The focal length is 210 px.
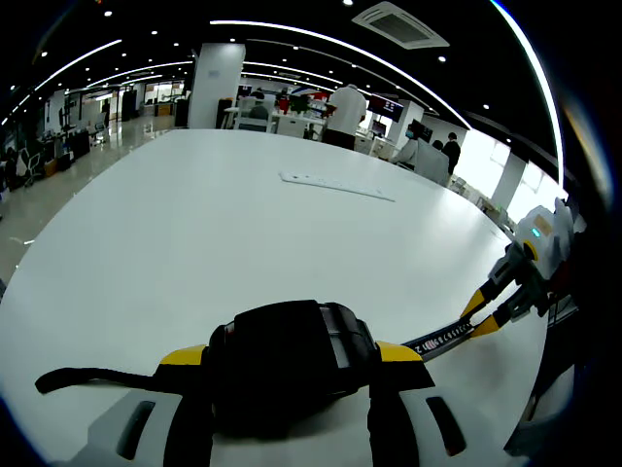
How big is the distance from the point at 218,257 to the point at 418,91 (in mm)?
6679

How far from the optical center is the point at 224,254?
0.677 ft

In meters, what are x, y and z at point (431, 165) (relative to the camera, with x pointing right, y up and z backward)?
(1.213, 0.747, -1.512)

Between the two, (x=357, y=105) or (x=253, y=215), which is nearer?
(x=253, y=215)

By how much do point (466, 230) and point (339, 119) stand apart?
2565 millimetres

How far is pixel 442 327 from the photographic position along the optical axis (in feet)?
0.62

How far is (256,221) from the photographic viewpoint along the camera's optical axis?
26.3cm

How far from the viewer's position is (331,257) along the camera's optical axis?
24.2cm

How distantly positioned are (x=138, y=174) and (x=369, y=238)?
451 mm

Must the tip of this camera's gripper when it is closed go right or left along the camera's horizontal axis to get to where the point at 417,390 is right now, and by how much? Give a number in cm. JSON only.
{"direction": "right", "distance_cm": 4.1}

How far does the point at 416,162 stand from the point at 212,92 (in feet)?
15.35

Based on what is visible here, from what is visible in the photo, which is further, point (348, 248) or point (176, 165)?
point (176, 165)

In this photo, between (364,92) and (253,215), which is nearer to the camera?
(253,215)

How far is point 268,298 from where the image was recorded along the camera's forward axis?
0.586ft

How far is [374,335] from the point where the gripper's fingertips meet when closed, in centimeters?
8.7

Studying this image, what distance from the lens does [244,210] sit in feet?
0.91

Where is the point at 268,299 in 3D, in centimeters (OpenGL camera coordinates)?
(-2.8, -4.6, -17.8)

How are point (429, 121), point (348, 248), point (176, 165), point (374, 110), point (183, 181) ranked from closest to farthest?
point (348, 248) → point (183, 181) → point (176, 165) → point (374, 110) → point (429, 121)

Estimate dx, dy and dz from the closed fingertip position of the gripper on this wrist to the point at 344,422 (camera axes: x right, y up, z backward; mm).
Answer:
(28, -65, 11)

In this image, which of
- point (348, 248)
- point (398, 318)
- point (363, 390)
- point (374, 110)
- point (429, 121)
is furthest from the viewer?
point (429, 121)

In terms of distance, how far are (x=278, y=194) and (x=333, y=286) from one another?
0.647 ft

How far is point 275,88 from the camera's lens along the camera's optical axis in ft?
17.51

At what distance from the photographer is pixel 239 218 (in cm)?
26.0

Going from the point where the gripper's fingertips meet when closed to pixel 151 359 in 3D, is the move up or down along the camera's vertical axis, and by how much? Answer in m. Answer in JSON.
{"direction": "down", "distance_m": 0.024}

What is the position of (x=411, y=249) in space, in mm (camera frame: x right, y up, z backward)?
(184, -4, -306)

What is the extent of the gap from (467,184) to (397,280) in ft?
18.75

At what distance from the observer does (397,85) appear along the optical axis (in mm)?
4053
